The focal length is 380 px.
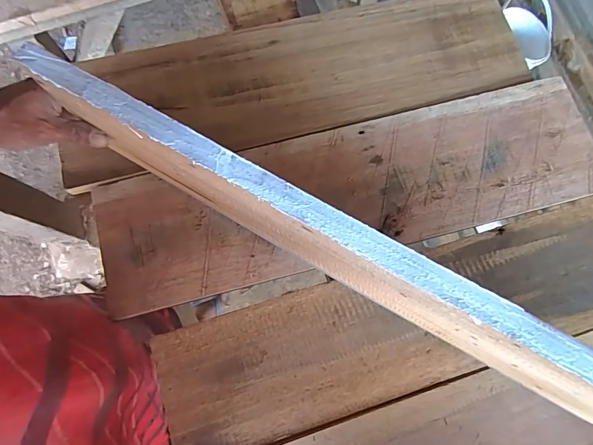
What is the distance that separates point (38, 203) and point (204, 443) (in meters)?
0.954

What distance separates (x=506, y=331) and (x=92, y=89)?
38.4 cm

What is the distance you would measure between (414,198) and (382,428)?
277 millimetres

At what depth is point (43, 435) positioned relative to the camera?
0.233 metres

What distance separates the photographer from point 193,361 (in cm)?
44.8

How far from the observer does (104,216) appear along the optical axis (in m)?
0.495

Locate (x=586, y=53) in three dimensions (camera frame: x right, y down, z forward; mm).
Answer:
(904, -526, 1179)

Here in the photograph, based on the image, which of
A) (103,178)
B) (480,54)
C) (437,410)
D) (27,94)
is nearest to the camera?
(27,94)

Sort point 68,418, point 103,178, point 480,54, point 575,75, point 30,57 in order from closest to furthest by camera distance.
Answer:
point 68,418, point 30,57, point 103,178, point 480,54, point 575,75

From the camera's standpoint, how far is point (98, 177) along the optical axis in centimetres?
50.5

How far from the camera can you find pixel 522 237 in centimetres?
49.1

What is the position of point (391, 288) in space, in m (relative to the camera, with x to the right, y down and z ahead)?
(0.087, 0.060, 0.349)

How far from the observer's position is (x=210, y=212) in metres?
0.498

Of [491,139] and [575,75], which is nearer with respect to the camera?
[491,139]

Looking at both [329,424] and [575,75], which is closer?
[329,424]

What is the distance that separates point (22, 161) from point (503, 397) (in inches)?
64.78

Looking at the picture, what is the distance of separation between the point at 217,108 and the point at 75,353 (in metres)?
0.348

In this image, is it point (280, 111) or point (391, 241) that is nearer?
point (391, 241)

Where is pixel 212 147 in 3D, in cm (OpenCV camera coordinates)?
(-6.9, -6.2, 31.7)

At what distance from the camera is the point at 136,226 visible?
0.490 m

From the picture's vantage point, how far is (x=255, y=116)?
528mm

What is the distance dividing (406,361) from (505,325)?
189 mm

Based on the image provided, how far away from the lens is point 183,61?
21.22 inches
